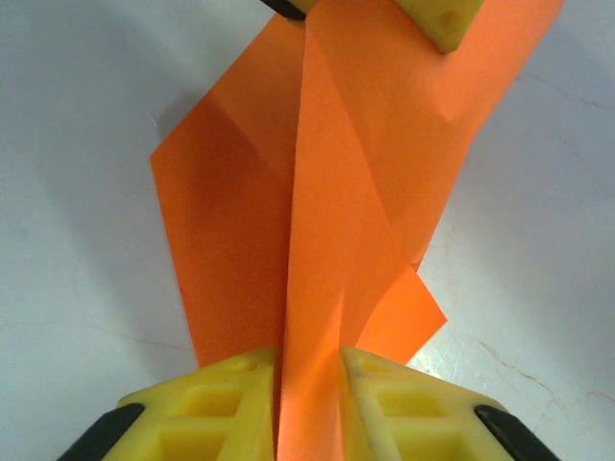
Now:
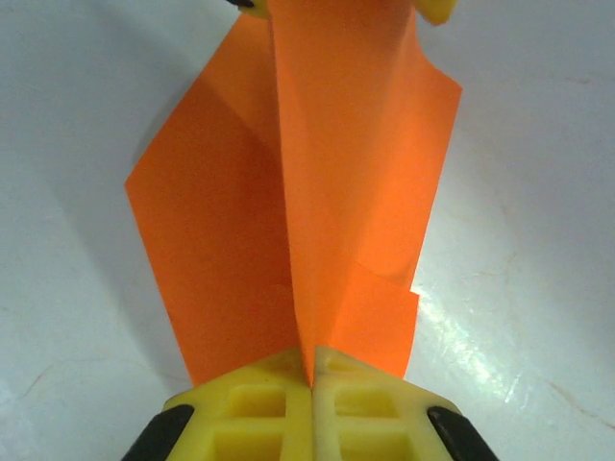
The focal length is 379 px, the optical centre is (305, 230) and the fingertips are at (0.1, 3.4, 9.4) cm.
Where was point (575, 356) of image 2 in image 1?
[500, 318]
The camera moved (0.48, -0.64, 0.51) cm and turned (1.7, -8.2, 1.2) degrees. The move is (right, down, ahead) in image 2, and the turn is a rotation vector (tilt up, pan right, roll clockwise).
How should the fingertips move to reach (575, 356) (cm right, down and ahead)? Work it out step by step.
Same point in image 1: (500, 318)
Lens distortion: small
Without the rotation = (500, 318) rotated by (-1.7, 8.2, -1.2) degrees = (579, 334)
Disparity in y = 334 − 356 = -22 px
Pixels from centre = 334 − 230 = 104 px
Depth = (focal length × move down − pixels from centre × move ahead) ÷ disparity = (379 × (-0.64) − 104 × 0.51) ÷ (-22) = (-242.56 − 53.04) ÷ (-22) = -295.6 ÷ (-22) = 13.4 cm
Right of the camera = (x − centre x) × depth ÷ focal length = (575 − 305) × 13.4 ÷ 379 = 9.5 cm
Down from the camera = (y − centre y) × depth ÷ focal length = (356 − 230) × 13.4 ÷ 379 = 4.5 cm
From the fingertips = (right, down, depth) − fingertips = (9.5, 4.5, 13.4) − (0.1, 3.4, 9.4) = (9.4, 1.1, 4.0) cm
Is that point where the fingertips would close? no
